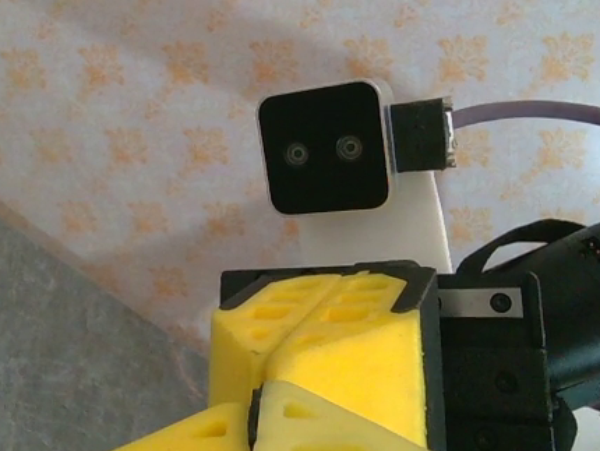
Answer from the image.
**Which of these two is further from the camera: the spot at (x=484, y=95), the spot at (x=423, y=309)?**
the spot at (x=484, y=95)

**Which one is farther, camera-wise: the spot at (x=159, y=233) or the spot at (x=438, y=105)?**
the spot at (x=159, y=233)

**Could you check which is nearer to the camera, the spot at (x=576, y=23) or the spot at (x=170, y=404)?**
the spot at (x=576, y=23)

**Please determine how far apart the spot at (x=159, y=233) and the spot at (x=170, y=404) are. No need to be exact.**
~203 mm

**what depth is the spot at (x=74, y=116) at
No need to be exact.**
~606 mm

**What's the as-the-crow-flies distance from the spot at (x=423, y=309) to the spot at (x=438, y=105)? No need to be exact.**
~81 mm

